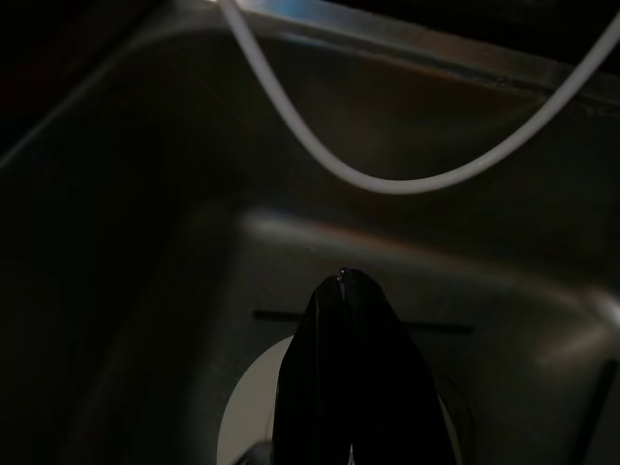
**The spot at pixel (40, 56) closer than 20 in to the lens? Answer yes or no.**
Yes.

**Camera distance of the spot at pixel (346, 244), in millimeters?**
About 392 mm.

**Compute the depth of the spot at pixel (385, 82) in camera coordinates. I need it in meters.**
About 0.281 m.

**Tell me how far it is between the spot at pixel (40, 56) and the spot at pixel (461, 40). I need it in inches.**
About 10.0 in.

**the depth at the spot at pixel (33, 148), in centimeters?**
About 17.6 cm.

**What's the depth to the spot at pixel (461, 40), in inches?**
About 10.7 in.

